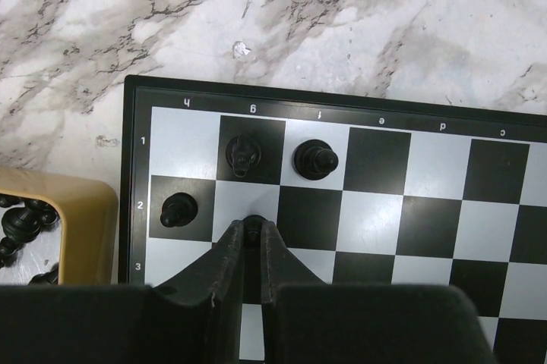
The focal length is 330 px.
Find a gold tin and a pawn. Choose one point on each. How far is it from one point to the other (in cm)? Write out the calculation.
Gold tin: pixel (89, 227), depth ≈ 14.6 cm
Pawn: pixel (178, 210), depth ≈ 15.7 cm
Gap across the image ≈ 3.8 cm
Depth gap = 15.7 - 14.6 = 1.1 cm
Total distance = √(gap across the image² + depth gap²) = √(3.8² + 1.1²) = 4.0 cm
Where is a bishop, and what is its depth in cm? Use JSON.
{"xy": [314, 159], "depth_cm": 14.2}
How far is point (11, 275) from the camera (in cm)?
17.9
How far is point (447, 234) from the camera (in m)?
0.17
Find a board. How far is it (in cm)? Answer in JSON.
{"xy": [438, 205], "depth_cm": 16.9}
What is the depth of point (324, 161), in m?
0.14
